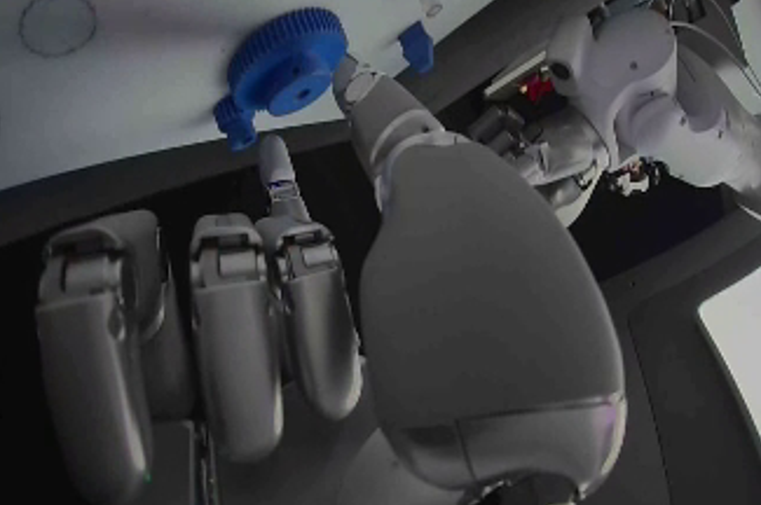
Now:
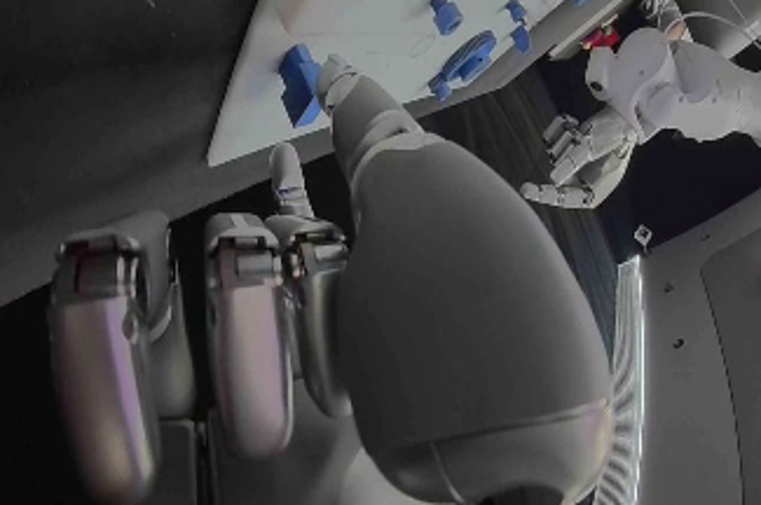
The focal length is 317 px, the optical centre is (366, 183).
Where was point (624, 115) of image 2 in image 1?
[596, 126]
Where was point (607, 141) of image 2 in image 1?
[567, 159]
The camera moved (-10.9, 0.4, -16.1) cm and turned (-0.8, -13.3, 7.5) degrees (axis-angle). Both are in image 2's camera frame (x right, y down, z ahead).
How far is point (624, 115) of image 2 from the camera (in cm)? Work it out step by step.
In image 1: (596, 126)
Lens distortion: too large to triangulate
Depth by eye ≈ 33.1 cm
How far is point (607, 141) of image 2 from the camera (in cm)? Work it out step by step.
In image 1: (567, 159)
Lens distortion: too large to triangulate
Depth by eye ≈ 33.8 cm
